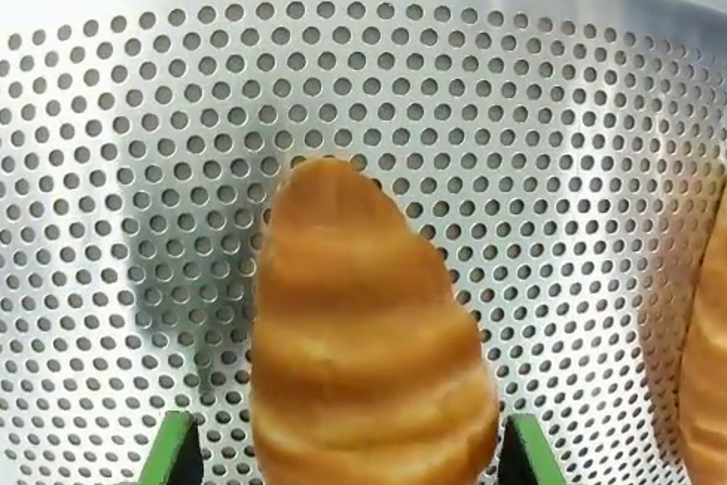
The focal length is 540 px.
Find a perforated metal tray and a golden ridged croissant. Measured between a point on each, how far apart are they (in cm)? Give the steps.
Perforated metal tray: pixel (69, 204), depth: about 13.6 cm
Golden ridged croissant: pixel (364, 414), depth: about 12.1 cm
Difference across the image: about 9.7 cm
Depth difference = 13.6 - 12.1 = 1.5 cm
Straight-line distance = sqrt(difference across the image^2 + depth difference^2) = sqrt(9.7^2 + 1.5^2) = 9.8 cm
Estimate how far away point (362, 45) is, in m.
0.136
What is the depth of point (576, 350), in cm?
17.7
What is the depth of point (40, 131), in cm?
13.0
